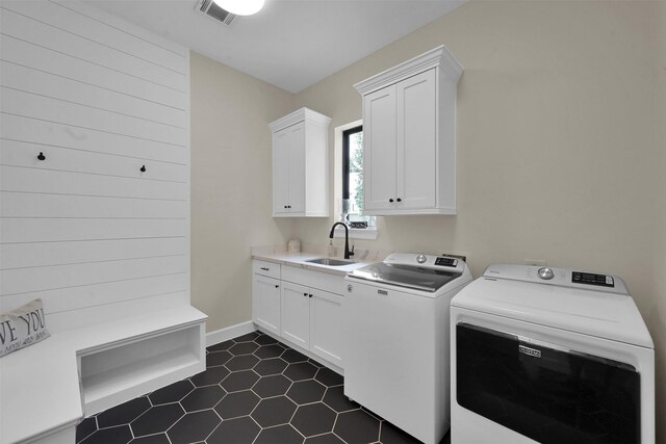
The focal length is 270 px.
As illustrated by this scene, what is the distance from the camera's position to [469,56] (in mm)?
2029

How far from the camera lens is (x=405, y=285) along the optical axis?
159cm

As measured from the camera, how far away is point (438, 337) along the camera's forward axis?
1.48 meters

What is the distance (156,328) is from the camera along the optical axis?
2.07 metres

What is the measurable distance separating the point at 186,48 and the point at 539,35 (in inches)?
115

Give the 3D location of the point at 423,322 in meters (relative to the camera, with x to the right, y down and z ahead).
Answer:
(0.49, 0.55, 1.48)

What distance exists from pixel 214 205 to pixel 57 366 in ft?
5.50

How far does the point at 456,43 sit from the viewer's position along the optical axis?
2.11m

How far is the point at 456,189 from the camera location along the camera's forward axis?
2090mm

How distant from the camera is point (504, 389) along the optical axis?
3.98 ft

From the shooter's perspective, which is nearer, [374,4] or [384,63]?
[374,4]

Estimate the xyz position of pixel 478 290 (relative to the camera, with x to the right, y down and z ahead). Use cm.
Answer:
(78, 37, 145)

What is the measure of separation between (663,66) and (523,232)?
3.26ft

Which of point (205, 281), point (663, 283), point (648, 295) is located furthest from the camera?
point (205, 281)

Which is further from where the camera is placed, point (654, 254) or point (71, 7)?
point (71, 7)

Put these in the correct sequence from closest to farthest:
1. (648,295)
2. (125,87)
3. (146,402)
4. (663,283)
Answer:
1. (663,283)
2. (648,295)
3. (146,402)
4. (125,87)

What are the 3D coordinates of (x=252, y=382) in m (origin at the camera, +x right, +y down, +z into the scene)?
(-0.64, 1.27, 2.14)

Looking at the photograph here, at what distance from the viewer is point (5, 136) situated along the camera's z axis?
1786 millimetres

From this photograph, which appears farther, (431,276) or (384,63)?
(384,63)

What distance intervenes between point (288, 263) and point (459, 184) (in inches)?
63.3

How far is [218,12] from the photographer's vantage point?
7.20ft

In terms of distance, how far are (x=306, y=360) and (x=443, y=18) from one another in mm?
3125

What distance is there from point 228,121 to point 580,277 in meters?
3.19
